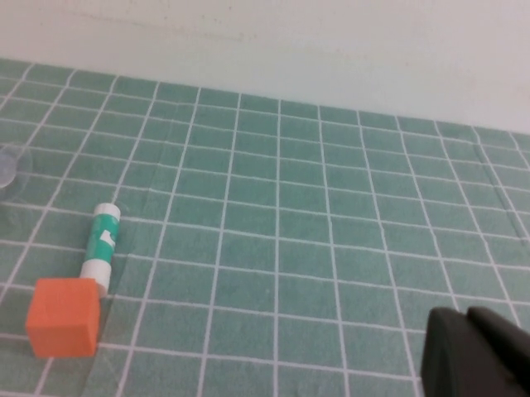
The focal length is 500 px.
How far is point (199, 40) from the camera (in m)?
0.56
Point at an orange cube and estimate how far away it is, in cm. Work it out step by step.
Pixel: (63, 314)
Endpoints: (62, 279), (62, 356)
Apparent size = 356 - 279 = 77 px
Physical size ≈ 4.9 cm
Distance from the camera = focal length × physical size / apparent size = 500 × 4.9 / 77 = 31.8 cm
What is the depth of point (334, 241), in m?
0.43
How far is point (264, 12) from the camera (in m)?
0.54
